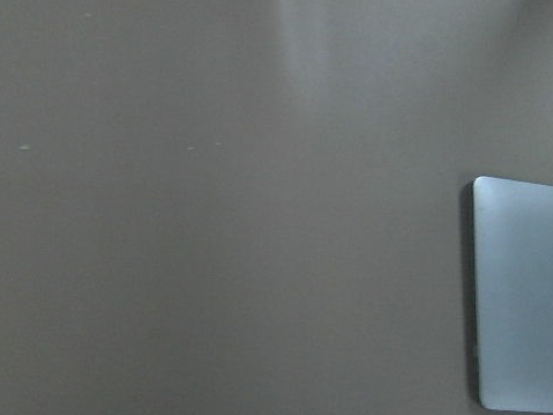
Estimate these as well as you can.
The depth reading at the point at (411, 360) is 17.8 inches.
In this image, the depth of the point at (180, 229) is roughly 17.2 inches.
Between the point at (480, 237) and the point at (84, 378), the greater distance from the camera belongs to the point at (480, 237).
